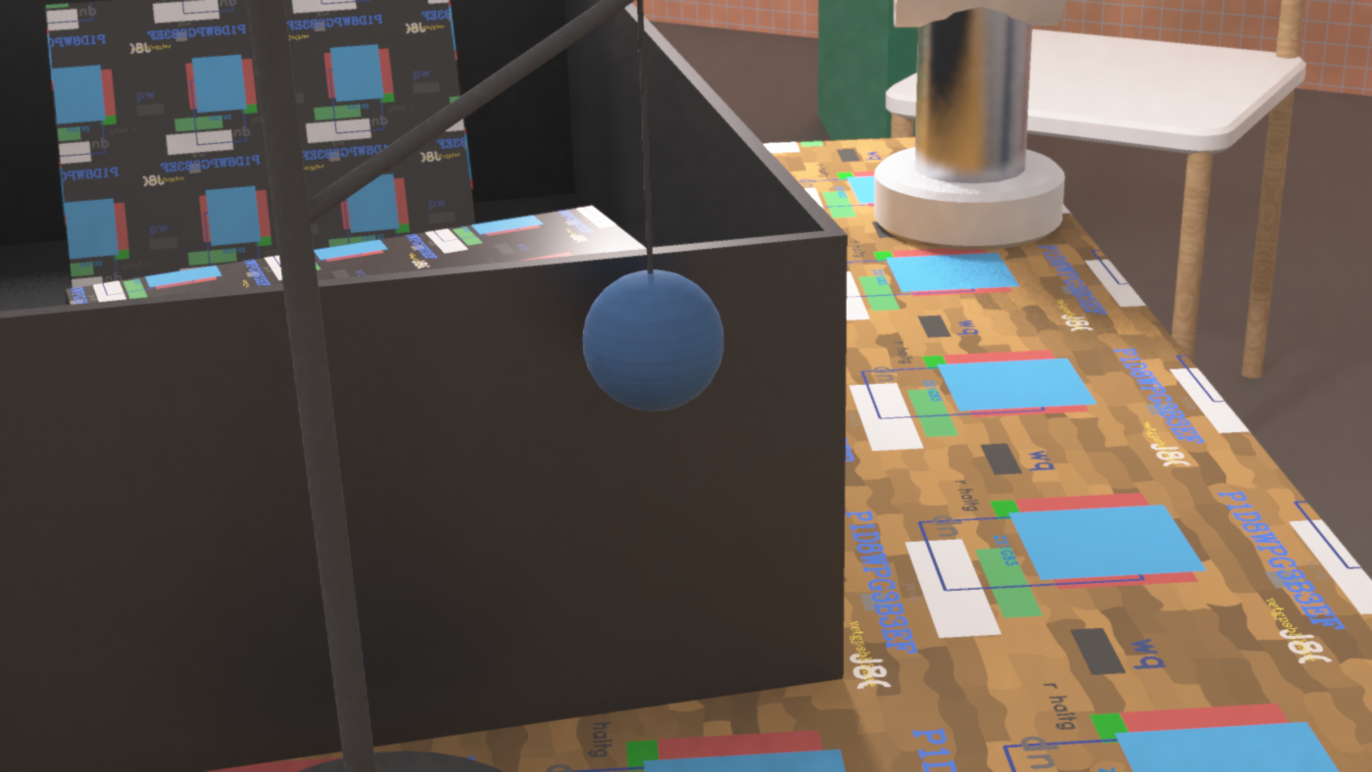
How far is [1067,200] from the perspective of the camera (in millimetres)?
3289

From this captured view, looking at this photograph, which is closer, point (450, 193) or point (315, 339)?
point (315, 339)

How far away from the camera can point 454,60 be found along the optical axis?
0.956 meters

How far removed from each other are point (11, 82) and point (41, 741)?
0.604 m

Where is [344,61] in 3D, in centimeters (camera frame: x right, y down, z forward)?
(-18.2, -17.3, 94.6)

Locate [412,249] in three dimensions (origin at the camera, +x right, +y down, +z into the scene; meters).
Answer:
(-0.100, -0.050, 0.646)

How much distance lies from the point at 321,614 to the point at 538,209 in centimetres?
58.9

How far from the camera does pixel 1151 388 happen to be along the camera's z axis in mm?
872

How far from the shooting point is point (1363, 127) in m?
3.669

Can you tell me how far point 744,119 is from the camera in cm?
386.5

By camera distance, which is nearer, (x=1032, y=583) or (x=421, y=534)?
(x=421, y=534)

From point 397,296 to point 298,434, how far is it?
0.056 metres

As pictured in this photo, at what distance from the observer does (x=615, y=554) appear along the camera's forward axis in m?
0.606

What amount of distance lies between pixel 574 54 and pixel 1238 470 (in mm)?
508

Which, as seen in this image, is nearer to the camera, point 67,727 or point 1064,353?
point 67,727

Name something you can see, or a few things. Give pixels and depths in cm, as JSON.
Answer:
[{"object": "box", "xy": [200, 132], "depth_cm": 92.7}]

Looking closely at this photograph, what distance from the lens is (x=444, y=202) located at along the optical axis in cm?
94.3

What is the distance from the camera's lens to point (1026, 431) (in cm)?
83.1
